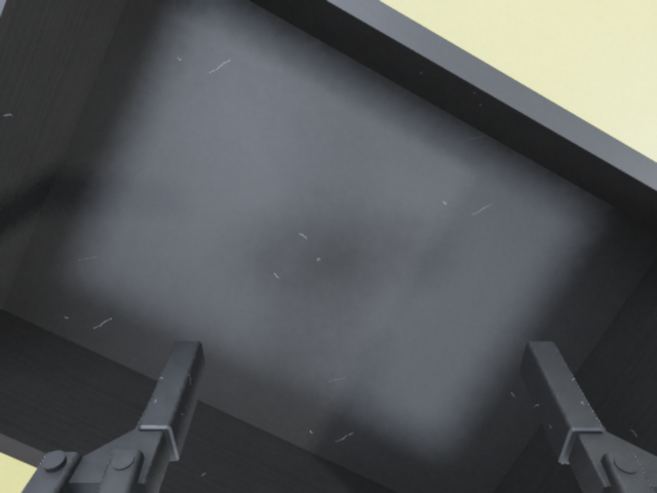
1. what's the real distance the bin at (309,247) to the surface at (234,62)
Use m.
About 0.084 m
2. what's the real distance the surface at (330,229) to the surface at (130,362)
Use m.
About 0.114 m
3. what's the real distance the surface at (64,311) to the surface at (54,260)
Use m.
About 0.024 m
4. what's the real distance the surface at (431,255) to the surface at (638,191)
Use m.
About 0.084 m
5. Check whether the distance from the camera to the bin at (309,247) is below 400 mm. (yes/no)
Yes
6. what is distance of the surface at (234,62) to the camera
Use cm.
About 20.2 cm
